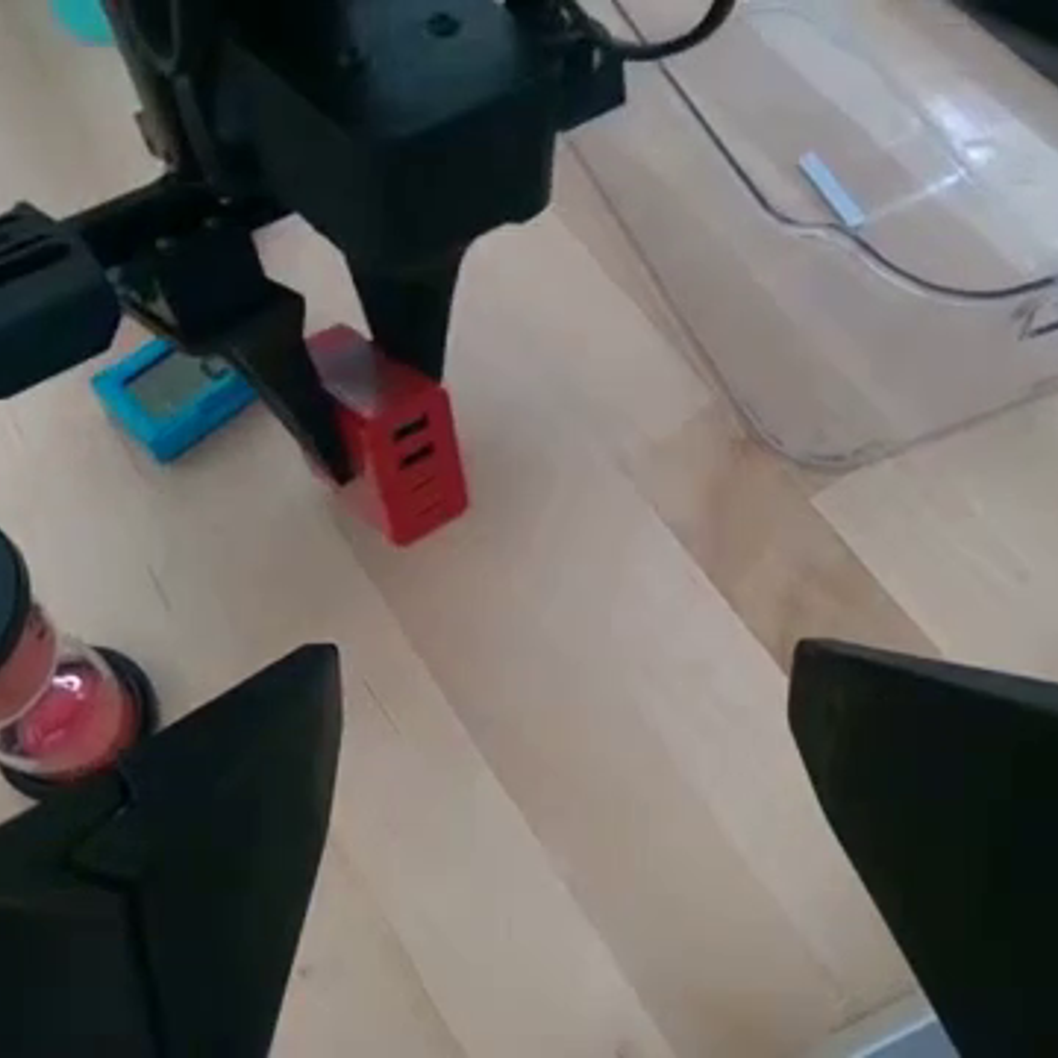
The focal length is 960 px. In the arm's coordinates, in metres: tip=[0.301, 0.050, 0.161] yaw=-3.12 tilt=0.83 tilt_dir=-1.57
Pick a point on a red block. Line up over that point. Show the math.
Red block: at (407, 495)
Going straight down, the gripper lands at: (516, 877)
Gap right in the image ≈ -0.032 m
Gap up in the image ≈ 0.097 m
Image right, in the arm's axes = (cos(yaw), sin(yaw)) = (cos(-3.12), sin(-3.12)) = (-1.000, -0.022)
Image up, in the arm's axes = (-sin(yaw), cos(yaw)) = (0.022, -1.000)
Move = gap right × image right + gap up × image up = -0.032 × (-1.000, -0.022) + 0.097 × (0.022, -1.000) = (0.034, -0.096) m
New position = tip + move = (0.301, 0.050) + (0.034, -0.096) = (0.335, -0.046) m
Length of the move = √(0.034² + (-0.096)²) = 0.102 m
Already lined up (within 0.02 m)? 0.102 ≥ 0.02, so no
